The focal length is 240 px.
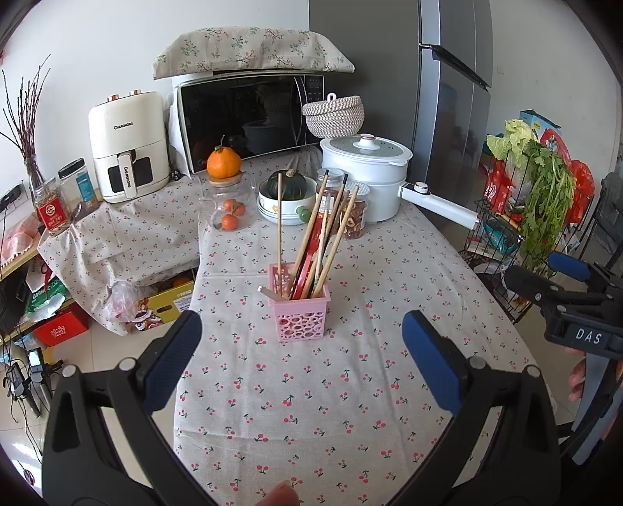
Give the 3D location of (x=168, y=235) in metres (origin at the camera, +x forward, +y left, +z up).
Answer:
(0.632, 0.393, 0.029)

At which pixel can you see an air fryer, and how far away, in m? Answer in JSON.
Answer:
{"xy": [129, 144], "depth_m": 0.461}

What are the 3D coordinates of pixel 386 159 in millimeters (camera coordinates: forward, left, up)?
(473, -184, 186)

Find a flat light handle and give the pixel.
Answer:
[267,292]

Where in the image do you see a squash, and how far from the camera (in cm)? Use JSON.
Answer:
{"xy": [288, 195], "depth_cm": 55.8}

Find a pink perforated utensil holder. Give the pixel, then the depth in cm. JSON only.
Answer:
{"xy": [300, 313], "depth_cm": 30.8}

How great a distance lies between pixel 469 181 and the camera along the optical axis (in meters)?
1.10

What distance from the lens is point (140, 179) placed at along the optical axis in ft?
1.73

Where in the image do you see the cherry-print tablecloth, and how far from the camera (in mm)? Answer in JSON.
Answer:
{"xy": [312, 389], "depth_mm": 284}

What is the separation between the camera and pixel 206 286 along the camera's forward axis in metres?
0.43

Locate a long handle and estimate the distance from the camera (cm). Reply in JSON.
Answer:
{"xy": [444, 206], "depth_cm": 47.5}

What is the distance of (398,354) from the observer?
31.9 cm

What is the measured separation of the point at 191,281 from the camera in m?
0.68

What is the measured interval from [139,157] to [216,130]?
223 mm

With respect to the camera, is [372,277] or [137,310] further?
[137,310]

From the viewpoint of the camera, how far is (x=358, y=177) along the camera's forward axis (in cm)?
50.5

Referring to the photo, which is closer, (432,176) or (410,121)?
(410,121)

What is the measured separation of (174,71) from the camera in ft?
1.18

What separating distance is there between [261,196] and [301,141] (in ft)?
0.97

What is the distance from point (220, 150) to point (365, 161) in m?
0.32

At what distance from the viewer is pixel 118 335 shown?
0.63 metres

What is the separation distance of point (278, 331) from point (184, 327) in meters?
0.26

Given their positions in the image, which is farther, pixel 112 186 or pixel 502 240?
pixel 112 186
